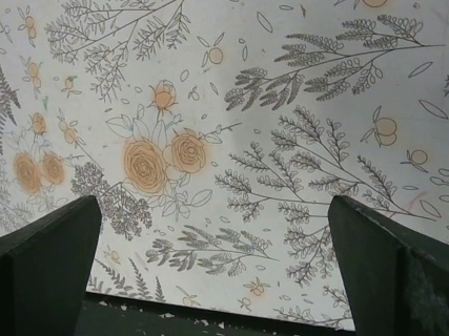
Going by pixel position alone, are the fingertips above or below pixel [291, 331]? above
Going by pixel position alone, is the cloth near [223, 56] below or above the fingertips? above
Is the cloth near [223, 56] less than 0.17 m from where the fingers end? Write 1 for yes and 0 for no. 1
